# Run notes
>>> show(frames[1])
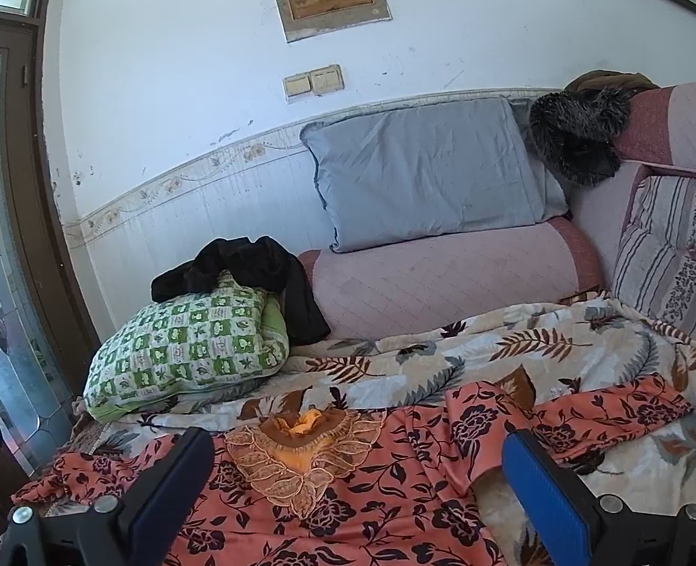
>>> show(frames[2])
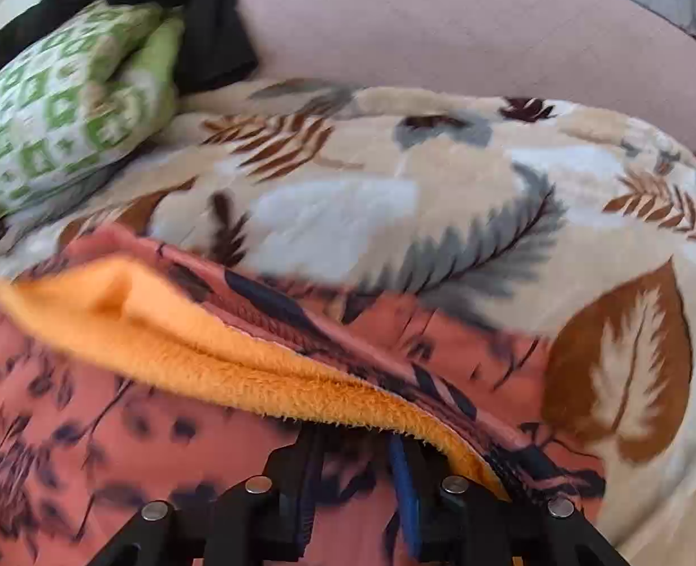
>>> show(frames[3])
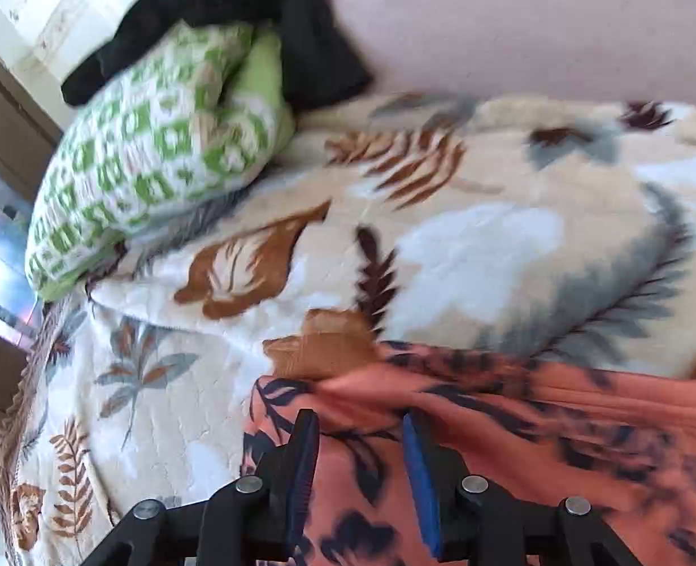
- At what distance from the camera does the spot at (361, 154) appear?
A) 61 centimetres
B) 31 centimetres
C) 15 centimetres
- B
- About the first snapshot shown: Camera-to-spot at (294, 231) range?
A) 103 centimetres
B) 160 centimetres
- A
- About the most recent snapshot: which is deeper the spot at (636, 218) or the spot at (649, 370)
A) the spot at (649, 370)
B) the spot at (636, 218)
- B
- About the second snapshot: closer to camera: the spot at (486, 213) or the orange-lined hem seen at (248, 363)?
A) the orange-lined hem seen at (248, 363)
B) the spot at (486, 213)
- A
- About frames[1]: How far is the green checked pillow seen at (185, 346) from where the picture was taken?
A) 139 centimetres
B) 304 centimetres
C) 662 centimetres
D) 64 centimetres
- D
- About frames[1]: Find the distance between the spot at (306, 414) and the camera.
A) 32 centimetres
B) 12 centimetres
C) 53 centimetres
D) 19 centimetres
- C
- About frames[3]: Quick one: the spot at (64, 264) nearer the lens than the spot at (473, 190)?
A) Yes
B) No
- B
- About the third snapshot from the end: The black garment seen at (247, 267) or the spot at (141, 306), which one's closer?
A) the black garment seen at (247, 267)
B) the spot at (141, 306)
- A
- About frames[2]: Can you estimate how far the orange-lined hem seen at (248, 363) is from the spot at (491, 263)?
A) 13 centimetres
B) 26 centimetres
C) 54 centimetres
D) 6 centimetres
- A
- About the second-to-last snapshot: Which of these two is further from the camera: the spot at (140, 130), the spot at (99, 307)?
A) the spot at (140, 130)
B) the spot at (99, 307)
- A
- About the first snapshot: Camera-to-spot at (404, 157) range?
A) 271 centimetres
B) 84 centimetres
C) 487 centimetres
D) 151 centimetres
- B
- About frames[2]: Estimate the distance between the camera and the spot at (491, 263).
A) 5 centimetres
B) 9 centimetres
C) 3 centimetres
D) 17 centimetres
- D
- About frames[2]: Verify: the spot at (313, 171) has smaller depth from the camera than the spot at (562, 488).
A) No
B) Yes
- A
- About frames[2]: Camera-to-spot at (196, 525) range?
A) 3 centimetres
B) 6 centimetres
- B
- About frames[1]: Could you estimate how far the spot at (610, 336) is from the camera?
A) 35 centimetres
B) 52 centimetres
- B
